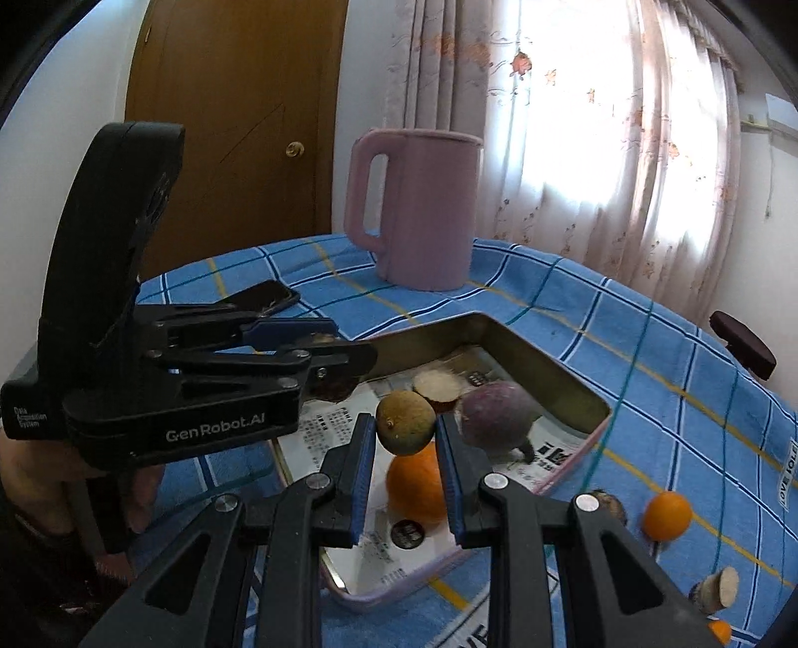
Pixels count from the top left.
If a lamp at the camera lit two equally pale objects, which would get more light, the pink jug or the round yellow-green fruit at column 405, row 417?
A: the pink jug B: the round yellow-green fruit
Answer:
B: the round yellow-green fruit
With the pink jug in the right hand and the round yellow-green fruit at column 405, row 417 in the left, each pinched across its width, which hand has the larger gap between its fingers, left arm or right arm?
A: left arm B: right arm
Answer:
B: right arm
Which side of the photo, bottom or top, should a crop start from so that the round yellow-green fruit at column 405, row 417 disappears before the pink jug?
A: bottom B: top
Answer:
A: bottom
